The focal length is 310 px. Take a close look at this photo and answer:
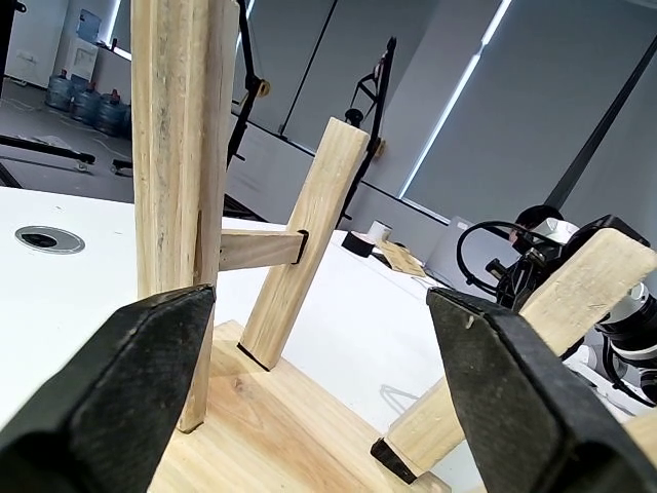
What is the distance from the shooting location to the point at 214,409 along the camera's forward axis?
21.6 cm

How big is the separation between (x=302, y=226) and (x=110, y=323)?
0.194m

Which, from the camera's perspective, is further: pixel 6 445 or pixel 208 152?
pixel 208 152

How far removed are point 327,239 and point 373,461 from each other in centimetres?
17.9

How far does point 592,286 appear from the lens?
195mm

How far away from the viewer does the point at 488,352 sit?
0.217 feet

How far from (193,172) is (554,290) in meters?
0.223

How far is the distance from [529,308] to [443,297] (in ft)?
0.521

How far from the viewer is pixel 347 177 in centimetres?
23.3

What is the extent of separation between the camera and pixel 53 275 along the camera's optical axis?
278 mm

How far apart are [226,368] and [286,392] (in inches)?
2.18

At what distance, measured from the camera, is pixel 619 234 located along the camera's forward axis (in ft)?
0.629

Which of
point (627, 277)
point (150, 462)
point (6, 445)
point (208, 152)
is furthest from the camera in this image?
point (627, 277)

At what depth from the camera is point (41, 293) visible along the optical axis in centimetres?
25.4

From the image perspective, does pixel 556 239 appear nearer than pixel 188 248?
No

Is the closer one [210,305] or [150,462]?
[150,462]

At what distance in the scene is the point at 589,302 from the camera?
19.6 centimetres

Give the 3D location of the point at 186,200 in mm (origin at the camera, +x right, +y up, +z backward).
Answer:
(-62, 29, -135)

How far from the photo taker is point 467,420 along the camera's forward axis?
2.93 inches

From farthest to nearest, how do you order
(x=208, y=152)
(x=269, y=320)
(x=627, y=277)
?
1. (x=269, y=320)
2. (x=627, y=277)
3. (x=208, y=152)

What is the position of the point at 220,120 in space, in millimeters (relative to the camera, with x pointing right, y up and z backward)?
(-46, 62, -132)

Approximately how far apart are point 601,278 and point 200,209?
235 mm

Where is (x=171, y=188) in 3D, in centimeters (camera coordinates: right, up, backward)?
(-6.7, 3.4, -13.4)
